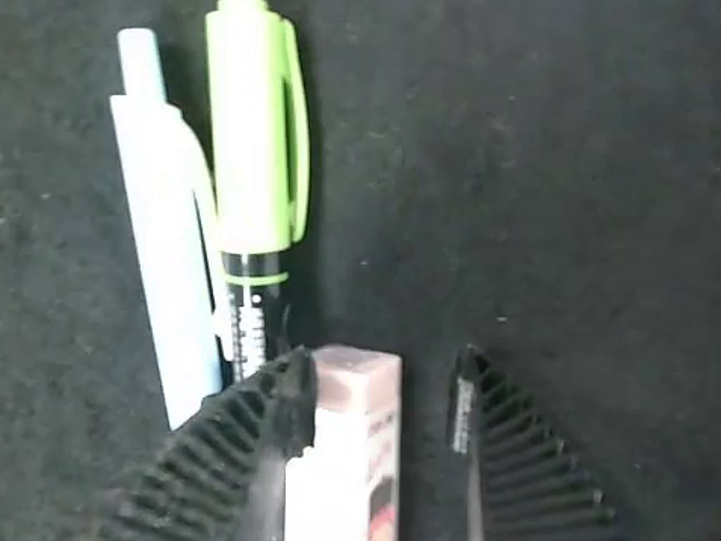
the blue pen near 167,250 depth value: 11.7 centimeters
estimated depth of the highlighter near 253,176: 11.1 centimeters
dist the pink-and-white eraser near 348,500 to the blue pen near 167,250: 5.5 centimeters
